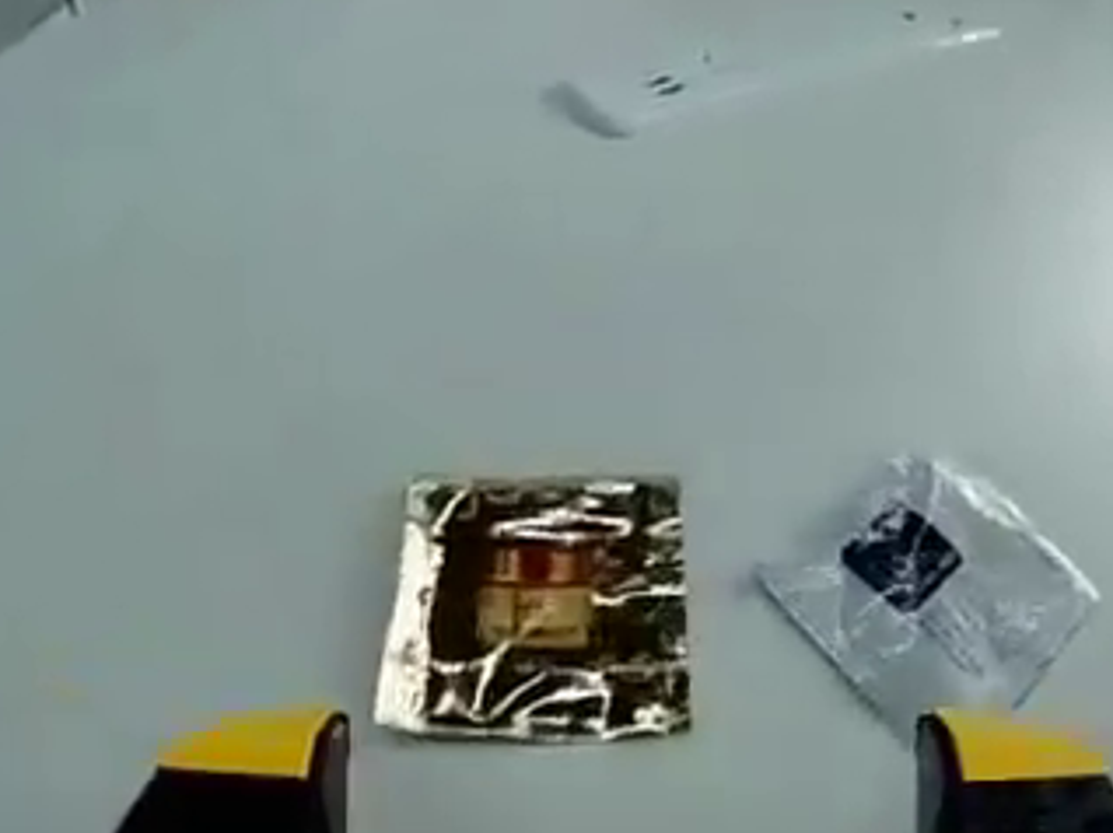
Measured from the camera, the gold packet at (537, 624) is 14.9 cm away.
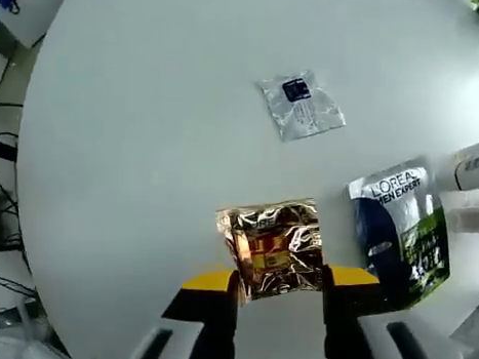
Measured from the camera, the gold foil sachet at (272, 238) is 11.8 cm away.
